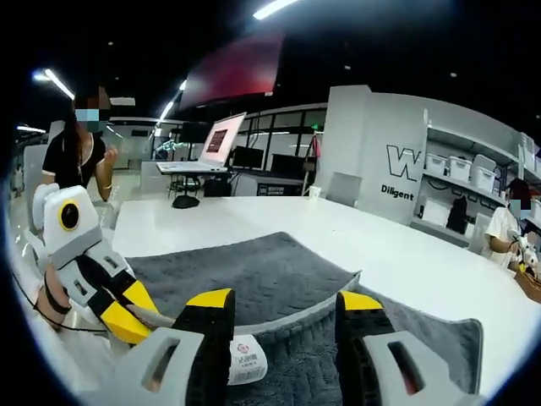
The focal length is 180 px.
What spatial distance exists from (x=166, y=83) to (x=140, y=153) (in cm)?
250.7

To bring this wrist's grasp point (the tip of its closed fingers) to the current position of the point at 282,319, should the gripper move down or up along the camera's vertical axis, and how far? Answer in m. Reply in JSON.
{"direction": "down", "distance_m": 0.067}

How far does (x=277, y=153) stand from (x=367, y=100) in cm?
258.3

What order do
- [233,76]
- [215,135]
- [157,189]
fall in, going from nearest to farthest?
[233,76], [215,135], [157,189]

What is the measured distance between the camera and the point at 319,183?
2797 millimetres

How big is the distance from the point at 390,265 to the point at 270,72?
720mm

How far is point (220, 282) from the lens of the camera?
0.225 m

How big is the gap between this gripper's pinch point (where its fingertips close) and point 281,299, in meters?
0.107

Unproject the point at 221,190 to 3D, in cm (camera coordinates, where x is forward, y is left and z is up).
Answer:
(263.9, 90.7, 31.7)

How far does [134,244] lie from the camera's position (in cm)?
25.4

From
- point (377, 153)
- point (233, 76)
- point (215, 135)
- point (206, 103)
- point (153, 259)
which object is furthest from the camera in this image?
point (377, 153)

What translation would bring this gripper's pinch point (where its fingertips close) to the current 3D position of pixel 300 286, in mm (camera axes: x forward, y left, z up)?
(121, -19, -56)

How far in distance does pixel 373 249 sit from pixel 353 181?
210.0cm

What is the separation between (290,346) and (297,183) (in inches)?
110.32

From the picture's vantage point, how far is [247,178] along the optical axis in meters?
2.415

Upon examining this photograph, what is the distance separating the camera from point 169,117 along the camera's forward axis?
4.369m

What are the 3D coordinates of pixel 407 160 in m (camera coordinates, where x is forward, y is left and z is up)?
(2.022, -1.838, 0.735)

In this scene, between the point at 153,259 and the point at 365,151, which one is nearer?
the point at 153,259

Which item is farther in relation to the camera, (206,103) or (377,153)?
(377,153)

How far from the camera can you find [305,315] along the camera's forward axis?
7.24 inches

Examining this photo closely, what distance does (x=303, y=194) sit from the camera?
115.20 inches

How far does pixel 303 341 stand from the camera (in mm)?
154

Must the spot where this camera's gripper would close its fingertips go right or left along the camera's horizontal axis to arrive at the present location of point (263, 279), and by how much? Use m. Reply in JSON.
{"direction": "left", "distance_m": 0.036}

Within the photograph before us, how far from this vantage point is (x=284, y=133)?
4.118 m

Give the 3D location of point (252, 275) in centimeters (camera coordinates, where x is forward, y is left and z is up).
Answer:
(25.7, 4.2, -9.7)

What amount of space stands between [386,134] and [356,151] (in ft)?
1.988
